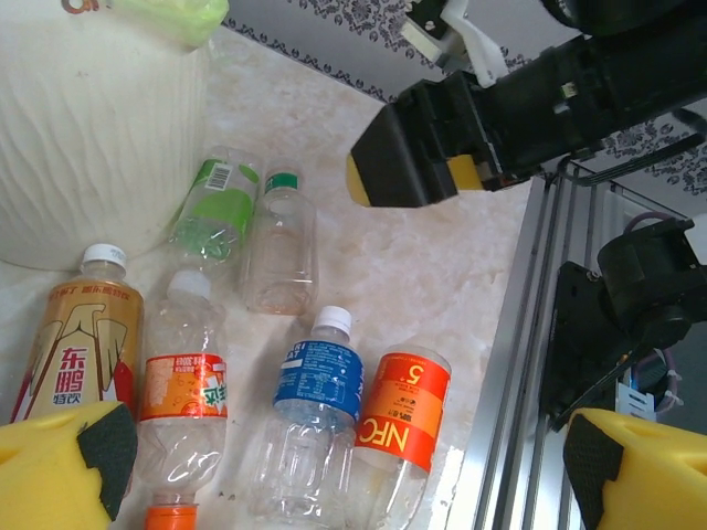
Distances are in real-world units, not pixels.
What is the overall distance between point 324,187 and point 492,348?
25.1 centimetres

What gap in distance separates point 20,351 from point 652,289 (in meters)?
0.488

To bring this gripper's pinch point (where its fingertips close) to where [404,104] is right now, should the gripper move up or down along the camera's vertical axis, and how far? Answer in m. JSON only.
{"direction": "up", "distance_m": 0.122}

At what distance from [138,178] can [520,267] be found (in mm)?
404

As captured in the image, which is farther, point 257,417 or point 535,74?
point 257,417

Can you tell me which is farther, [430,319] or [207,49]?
[430,319]

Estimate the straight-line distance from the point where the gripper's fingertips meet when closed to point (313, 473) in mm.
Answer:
210

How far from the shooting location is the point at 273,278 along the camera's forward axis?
364mm

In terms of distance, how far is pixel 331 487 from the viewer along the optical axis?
0.284 metres

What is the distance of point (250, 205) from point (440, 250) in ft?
0.702

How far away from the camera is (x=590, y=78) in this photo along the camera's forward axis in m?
0.204

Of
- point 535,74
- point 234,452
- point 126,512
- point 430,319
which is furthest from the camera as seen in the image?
point 430,319

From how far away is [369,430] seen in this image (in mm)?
305

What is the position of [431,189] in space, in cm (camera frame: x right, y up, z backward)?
(4.7, 4.3, -23.8)

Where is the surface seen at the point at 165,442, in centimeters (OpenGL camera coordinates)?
(-11.4, -10.9, -27.1)

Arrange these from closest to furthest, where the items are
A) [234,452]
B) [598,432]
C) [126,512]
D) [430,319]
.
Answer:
[598,432] < [126,512] < [234,452] < [430,319]

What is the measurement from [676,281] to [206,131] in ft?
1.584

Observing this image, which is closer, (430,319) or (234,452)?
(234,452)

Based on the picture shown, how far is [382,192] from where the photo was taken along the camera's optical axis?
25.0 centimetres

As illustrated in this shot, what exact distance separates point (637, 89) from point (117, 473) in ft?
0.800

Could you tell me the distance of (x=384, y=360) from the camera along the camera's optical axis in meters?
0.340

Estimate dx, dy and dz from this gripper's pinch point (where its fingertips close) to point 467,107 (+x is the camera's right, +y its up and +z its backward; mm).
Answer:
(63, 119, -133)

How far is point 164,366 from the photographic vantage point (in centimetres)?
29.1

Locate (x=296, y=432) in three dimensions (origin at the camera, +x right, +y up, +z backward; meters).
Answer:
(-0.033, -0.109, -0.288)

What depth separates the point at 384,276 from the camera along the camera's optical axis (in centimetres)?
44.4

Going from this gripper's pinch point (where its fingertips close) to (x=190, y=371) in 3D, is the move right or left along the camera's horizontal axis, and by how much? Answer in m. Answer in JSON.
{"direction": "left", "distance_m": 0.105}

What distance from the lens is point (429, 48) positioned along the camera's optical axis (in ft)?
0.859
